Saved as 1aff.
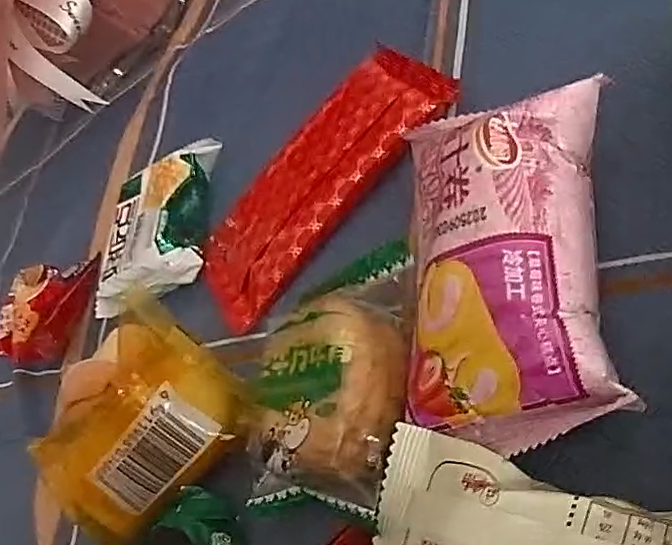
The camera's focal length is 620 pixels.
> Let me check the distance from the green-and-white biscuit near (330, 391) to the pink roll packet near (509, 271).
About 5.8 centimetres
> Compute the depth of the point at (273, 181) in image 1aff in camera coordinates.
About 25.4 centimetres
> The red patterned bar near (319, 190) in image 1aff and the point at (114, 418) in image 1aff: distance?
About 10.8 centimetres
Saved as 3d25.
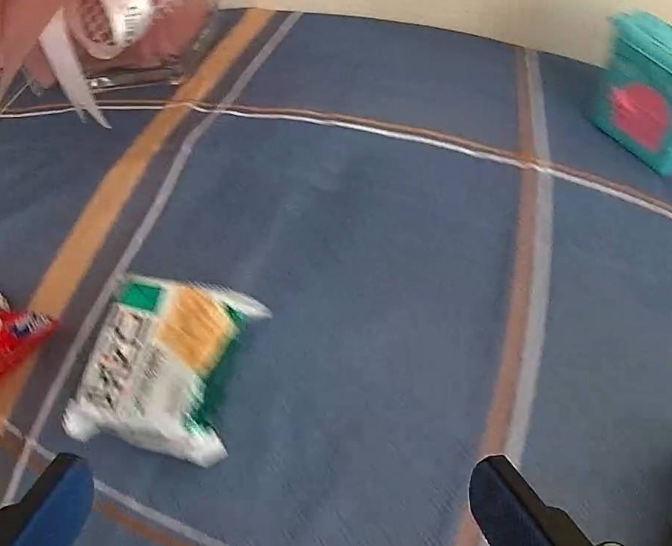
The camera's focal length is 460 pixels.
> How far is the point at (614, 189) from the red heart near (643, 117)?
About 6.3 centimetres
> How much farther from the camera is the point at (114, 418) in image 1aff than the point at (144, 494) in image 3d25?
4.0 centimetres
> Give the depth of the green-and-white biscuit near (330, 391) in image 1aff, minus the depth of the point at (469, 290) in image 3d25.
-4.2 centimetres
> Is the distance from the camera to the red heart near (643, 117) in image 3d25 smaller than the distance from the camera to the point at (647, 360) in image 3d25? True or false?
False
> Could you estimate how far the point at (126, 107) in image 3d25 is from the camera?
About 29.1 centimetres
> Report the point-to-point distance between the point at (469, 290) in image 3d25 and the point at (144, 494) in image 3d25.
About 16.6 centimetres
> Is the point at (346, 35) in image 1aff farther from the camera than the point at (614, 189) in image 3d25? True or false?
True
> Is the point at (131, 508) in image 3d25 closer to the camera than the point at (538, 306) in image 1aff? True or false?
False
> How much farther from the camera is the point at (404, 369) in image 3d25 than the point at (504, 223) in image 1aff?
4.5 centimetres
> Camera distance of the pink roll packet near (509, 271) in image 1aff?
About 13.4 centimetres
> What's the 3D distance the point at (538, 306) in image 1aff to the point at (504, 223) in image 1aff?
About 2.2 centimetres
